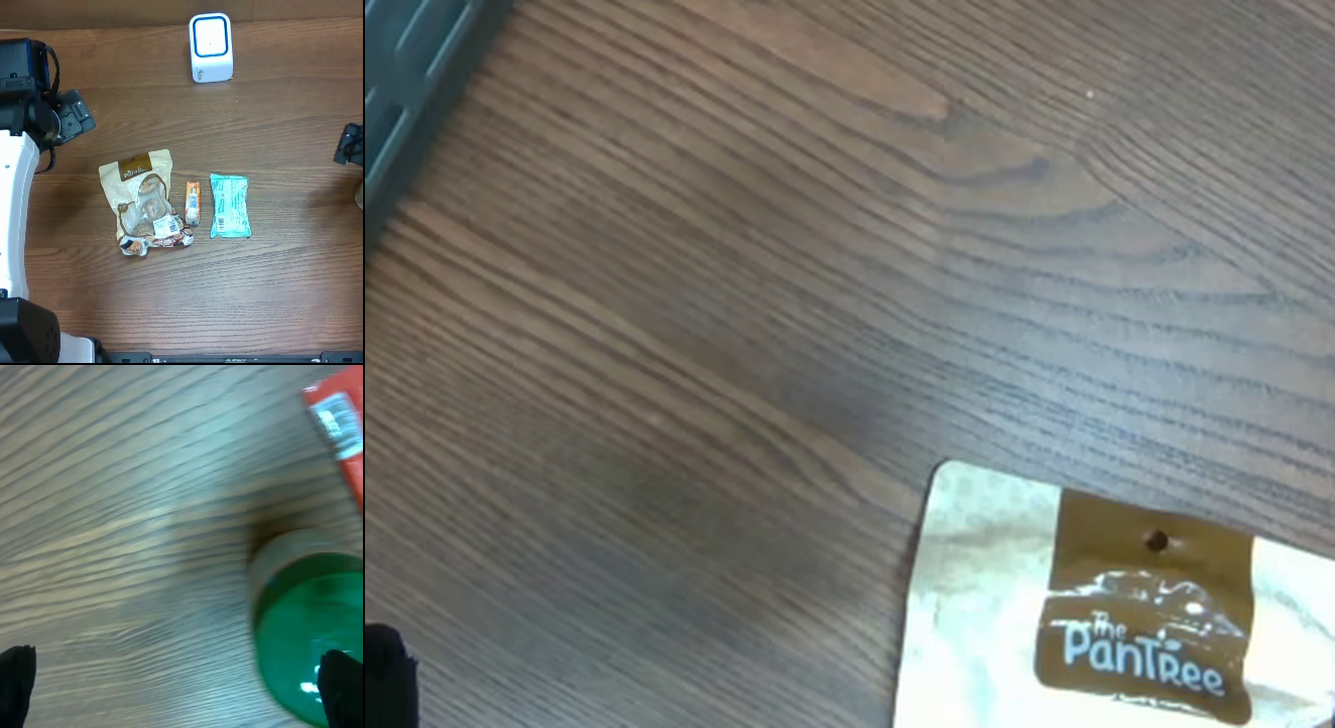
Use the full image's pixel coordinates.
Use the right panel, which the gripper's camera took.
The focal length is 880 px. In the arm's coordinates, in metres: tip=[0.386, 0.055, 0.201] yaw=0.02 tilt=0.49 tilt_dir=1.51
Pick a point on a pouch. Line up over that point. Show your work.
Pouch: pixel (1129, 662)
Where the gripper would land: (831, 483)
Offset right in the image ≈ 0.095 m
Offset up in the image ≈ -0.054 m
Image right, in the arm's axes = (cos(yaw), sin(yaw)) = (cos(0.02), sin(0.02)) = (1.000, 0.020)
Image up, in the arm's axes = (-sin(yaw), cos(yaw)) = (-0.020, 1.000)
Move = offset right × image right + offset up × image up = 0.095 × (1.000, 0.020) + (-0.054) × (-0.020, 1.000) = (0.096, -0.052) m
New position = tip + move = (0.386, 0.055) + (0.096, -0.052) = (0.482, 0.003) m
Length of the move = √(0.096² + (-0.052)²) = 0.109 m
Lined up before moving (within 0.02 m)? 0.109 ≥ 0.02, so no
